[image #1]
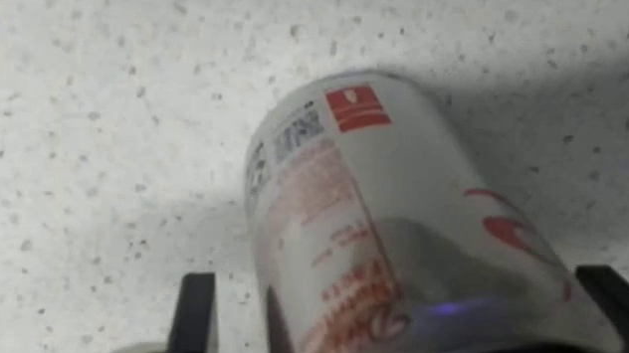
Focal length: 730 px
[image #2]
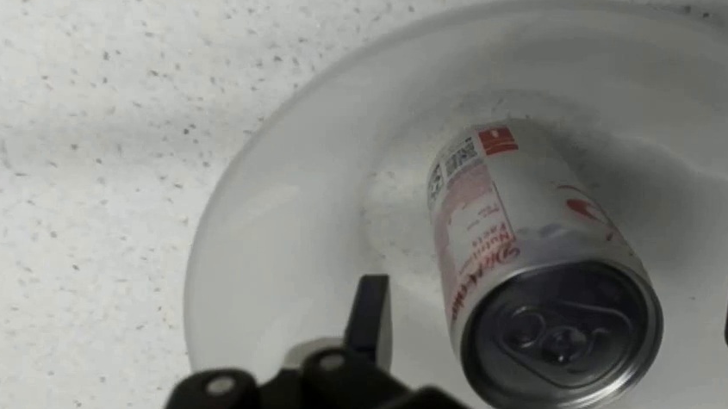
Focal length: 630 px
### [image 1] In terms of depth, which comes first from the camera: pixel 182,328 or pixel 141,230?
Pixel 182,328

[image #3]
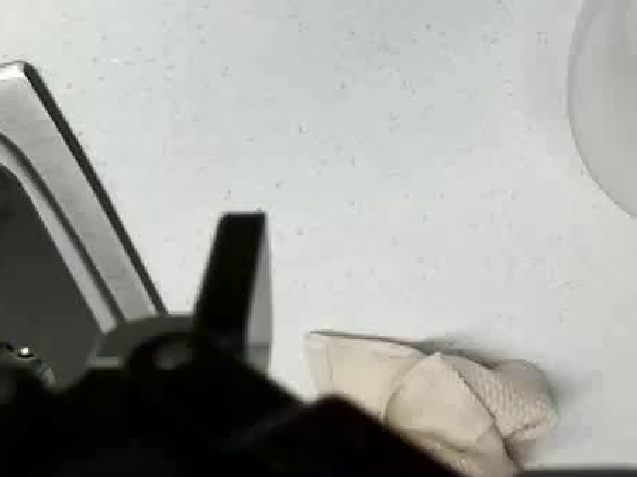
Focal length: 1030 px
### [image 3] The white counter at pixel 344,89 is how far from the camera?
0.606 metres

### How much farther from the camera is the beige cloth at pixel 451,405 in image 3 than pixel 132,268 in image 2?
0.399 metres

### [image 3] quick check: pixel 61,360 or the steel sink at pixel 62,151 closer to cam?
The steel sink at pixel 62,151

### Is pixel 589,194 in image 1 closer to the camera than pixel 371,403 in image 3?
Yes

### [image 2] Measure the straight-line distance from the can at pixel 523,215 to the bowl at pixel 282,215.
0.075 metres

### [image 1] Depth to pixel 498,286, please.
0.122 metres

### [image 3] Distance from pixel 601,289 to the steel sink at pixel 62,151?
0.360 metres

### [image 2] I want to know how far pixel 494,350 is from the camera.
0.162 metres

